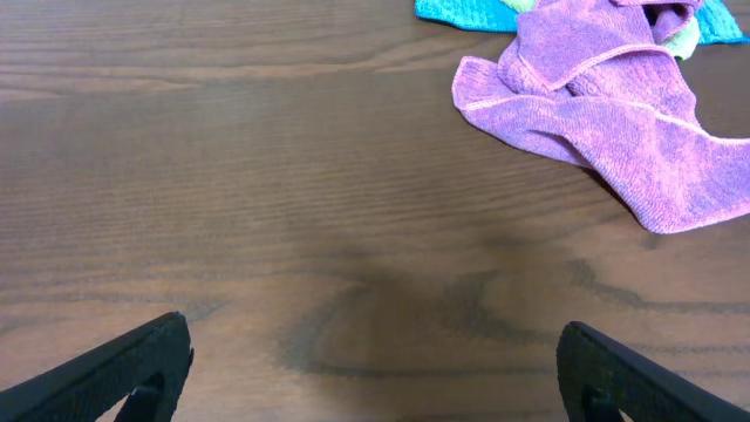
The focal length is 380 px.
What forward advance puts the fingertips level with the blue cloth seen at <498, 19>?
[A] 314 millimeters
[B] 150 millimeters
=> A
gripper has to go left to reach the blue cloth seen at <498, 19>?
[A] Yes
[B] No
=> B
